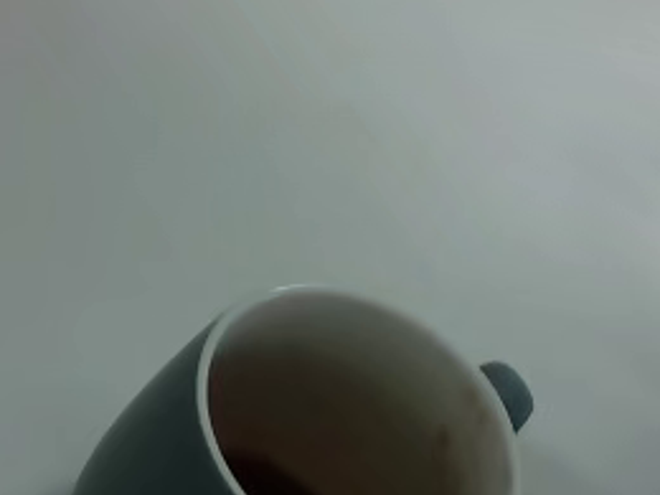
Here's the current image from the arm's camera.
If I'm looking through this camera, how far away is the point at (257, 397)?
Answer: 0.376 meters
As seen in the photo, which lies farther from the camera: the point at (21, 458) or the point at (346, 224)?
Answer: the point at (346, 224)
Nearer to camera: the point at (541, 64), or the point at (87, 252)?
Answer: the point at (87, 252)
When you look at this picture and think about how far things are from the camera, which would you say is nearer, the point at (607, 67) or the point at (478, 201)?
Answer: the point at (478, 201)
